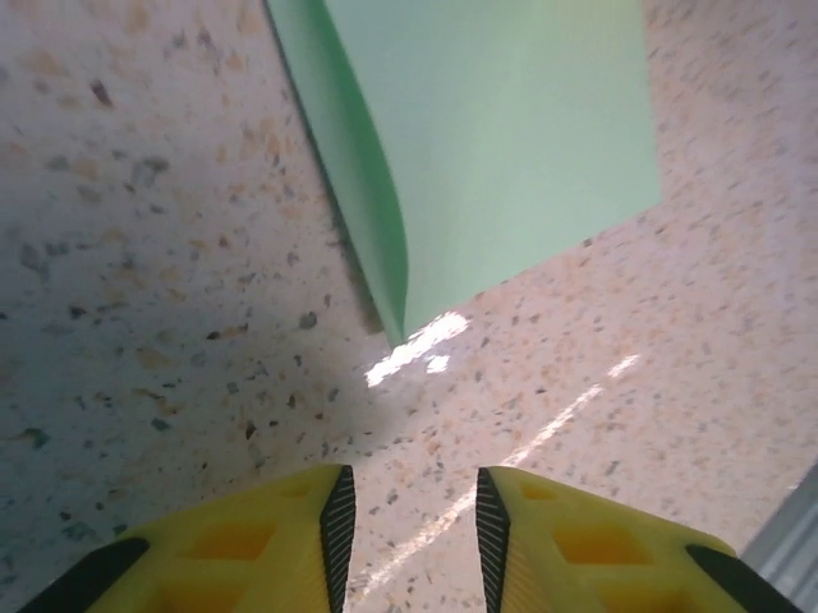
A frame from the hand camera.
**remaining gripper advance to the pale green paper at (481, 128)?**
46 mm

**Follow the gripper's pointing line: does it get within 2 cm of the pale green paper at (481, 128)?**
nope

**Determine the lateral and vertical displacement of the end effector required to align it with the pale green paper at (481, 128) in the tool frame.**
13 mm to the right, 58 mm up

